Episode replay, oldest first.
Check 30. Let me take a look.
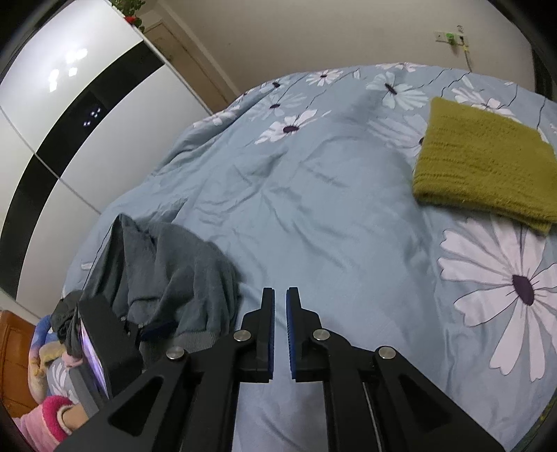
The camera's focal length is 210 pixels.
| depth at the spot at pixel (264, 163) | 15 inches. |
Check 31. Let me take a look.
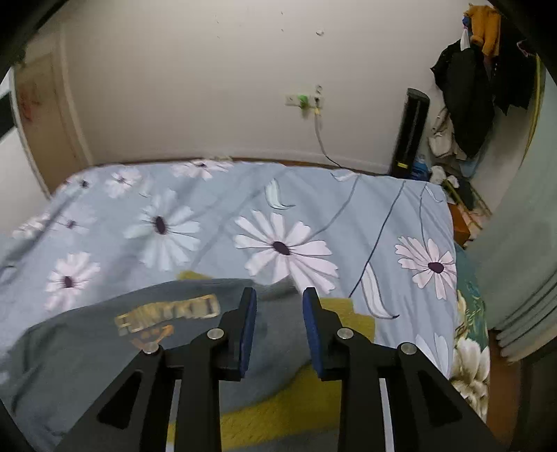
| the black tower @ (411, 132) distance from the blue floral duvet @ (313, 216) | 42 inches. |
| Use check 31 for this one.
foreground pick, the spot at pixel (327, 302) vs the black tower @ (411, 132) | The spot at pixel (327, 302). |
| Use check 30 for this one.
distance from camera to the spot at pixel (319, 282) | 8 inches. |
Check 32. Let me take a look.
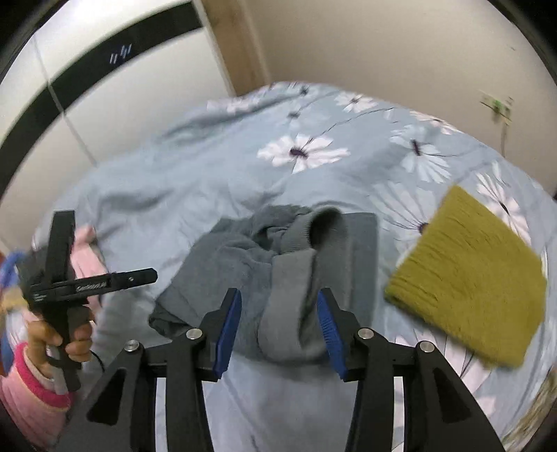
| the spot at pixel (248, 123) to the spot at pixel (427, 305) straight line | 28 inches. |
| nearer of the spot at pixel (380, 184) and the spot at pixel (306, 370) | The spot at pixel (306, 370). |
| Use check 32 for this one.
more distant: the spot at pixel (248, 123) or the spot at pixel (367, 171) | The spot at pixel (248, 123). |
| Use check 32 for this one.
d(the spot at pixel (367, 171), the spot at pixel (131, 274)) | 15 inches. |
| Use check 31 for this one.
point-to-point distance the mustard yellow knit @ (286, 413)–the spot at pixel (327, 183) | 17 inches. |
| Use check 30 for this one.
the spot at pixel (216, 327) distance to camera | 9 inches. |
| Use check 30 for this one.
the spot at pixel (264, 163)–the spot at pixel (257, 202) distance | 3 inches. |
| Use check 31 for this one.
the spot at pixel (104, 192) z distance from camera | 20 inches. |
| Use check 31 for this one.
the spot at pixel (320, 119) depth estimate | 48 inches. |
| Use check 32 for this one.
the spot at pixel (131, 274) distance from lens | 8 inches. |
